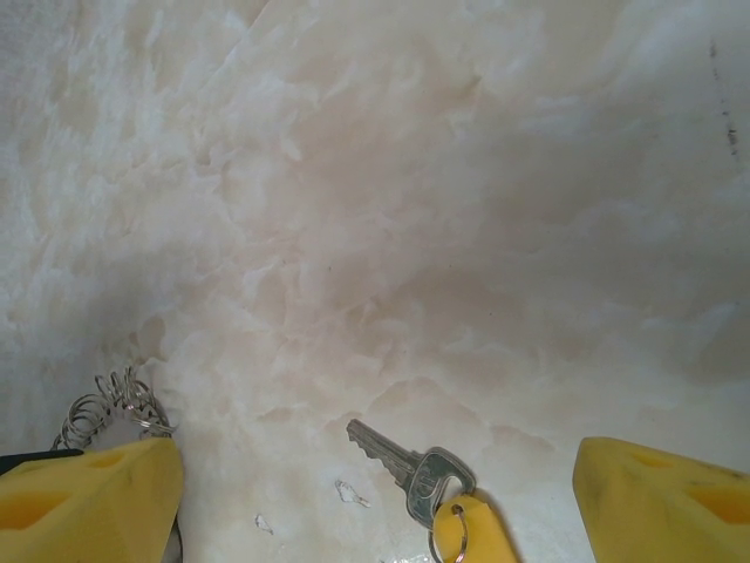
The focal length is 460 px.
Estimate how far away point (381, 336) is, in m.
0.173
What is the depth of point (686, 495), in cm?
6.7
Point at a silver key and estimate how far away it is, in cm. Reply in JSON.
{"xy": [420, 474], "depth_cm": 15.7}
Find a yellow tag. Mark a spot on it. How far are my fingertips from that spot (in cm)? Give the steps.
Where the fingertips would meet: at (378, 460), depth ≈ 9.3 cm
Yellow tag: at (488, 544), depth ≈ 13.7 cm
Forward = object depth − fingertip depth = 13.7 − 9.3 = 4.4 cm
Right of the fingertips ≈ 3.3 cm
Down from the fingertips ≈ 4.2 cm
Total distance = √(forward² + right² + down²) = √(4.4² + 3.3² + 4.2²) = 6.9 cm
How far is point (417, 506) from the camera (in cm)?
15.6
